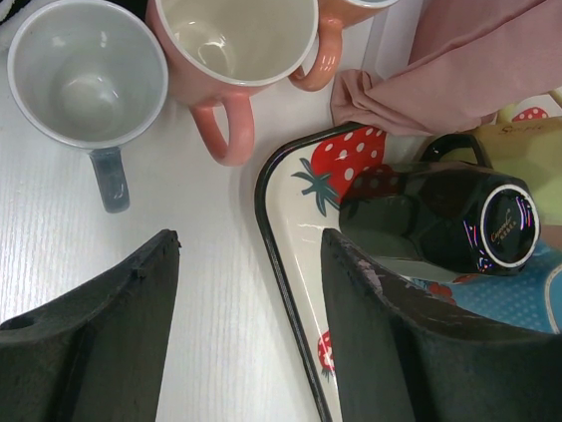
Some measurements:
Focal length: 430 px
Which one, the blue mug at (544, 299) or the black mug at (438, 216), is not the rightmost of the two?
the black mug
Suppose the picture is reflected across a vertical line. Would the salmon-pink ceramic mug at (233, 0) then sit to the left or right of the black mug at (438, 216)?
right
Turn this photo upside down. Is the gripper then to the left or right of the blue mug at (544, 299)?
right
